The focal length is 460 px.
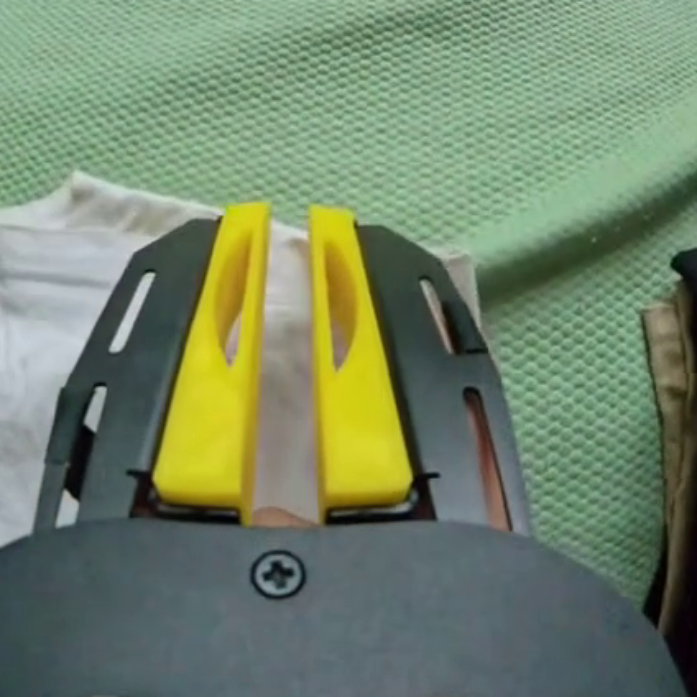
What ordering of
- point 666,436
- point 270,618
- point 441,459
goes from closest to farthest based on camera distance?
point 270,618 < point 441,459 < point 666,436

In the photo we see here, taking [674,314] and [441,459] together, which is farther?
[674,314]

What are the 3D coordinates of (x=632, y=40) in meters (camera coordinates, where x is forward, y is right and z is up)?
(0.227, 0.196, 0.185)

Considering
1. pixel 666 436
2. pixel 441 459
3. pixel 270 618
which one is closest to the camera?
pixel 270 618

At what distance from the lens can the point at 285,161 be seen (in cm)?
21.0

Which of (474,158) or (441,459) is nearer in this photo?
(441,459)

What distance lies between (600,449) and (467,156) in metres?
0.156

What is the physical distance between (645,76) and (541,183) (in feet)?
0.396

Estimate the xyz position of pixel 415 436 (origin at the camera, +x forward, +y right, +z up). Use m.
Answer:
(0.073, 0.010, -0.014)

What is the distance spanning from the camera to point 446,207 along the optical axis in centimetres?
21.0

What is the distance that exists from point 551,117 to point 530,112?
0.013 metres

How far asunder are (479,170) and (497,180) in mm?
10

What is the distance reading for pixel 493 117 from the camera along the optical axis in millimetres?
221

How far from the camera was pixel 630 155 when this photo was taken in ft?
0.676

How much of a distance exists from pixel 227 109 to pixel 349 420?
0.200 m

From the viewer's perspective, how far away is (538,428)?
201mm

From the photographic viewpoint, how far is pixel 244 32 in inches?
8.37

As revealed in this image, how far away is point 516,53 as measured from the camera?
0.225 m

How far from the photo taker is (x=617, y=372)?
0.669ft

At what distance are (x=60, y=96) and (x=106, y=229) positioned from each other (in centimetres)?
9.4

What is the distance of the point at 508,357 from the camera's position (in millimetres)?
205

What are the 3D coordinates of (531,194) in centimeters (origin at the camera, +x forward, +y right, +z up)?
(21.0, 9.2, 7.1)

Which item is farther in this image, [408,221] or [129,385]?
[408,221]
